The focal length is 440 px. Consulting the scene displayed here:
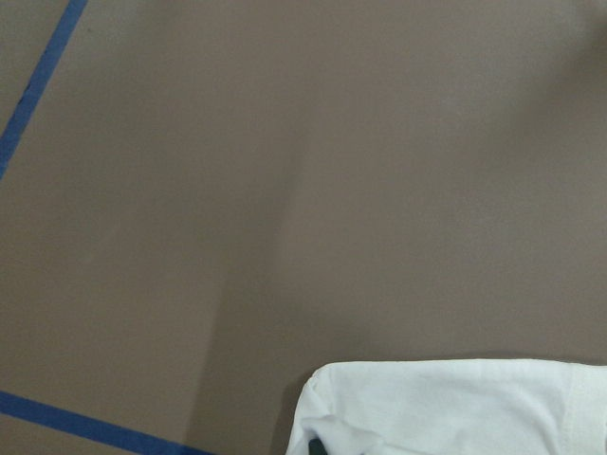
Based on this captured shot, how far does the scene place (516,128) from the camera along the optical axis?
11.50 inches

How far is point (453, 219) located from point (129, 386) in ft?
0.684

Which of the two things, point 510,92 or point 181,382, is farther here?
point 510,92

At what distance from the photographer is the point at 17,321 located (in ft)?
0.748

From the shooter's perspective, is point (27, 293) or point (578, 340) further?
point (578, 340)

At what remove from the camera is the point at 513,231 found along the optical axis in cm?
27.8

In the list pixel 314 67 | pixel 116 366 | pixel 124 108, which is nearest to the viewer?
pixel 116 366

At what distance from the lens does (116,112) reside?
0.256 metres

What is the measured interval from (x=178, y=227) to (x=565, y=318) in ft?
0.787

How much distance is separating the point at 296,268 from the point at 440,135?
12.8 centimetres

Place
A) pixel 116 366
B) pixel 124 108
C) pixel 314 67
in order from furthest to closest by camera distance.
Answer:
pixel 314 67, pixel 124 108, pixel 116 366

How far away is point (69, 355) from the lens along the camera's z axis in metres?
0.229

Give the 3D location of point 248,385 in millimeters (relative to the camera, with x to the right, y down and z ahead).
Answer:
(-30, 84, 238)

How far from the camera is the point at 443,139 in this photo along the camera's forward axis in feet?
0.928

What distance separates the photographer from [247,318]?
0.245 metres

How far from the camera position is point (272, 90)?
0.273 m

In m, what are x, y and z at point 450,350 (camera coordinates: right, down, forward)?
(0.086, 0.070, 0.258)

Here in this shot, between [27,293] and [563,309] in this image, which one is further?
[563,309]

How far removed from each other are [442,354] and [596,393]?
0.099 metres

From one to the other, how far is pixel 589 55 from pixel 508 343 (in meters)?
0.214

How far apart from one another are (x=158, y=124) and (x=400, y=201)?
151 millimetres

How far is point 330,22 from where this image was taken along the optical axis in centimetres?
28.7

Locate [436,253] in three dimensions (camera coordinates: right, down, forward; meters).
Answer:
(0.080, 0.014, 0.267)
